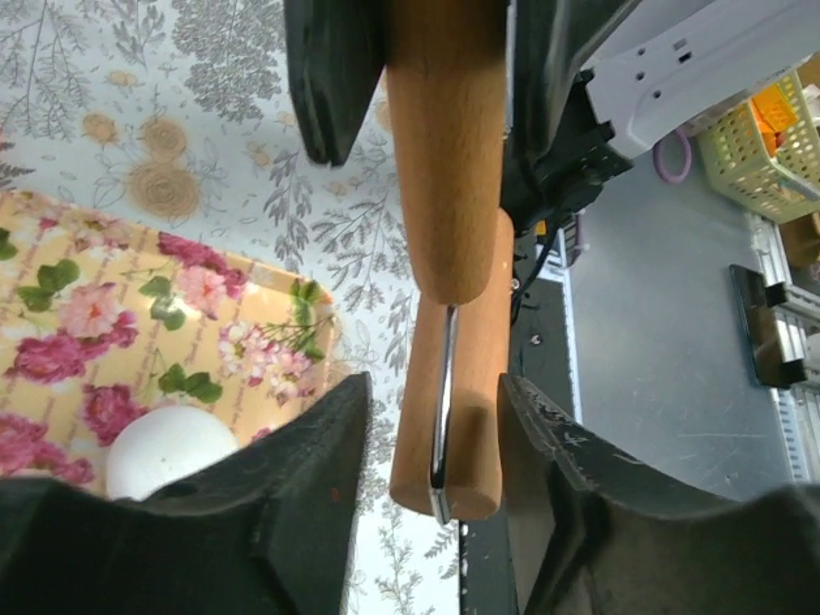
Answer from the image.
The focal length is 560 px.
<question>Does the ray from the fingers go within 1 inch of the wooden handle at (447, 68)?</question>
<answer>No.</answer>
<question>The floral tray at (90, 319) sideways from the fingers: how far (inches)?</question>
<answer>8.0 left</answer>
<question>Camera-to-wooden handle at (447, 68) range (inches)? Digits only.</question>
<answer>3.6</answer>
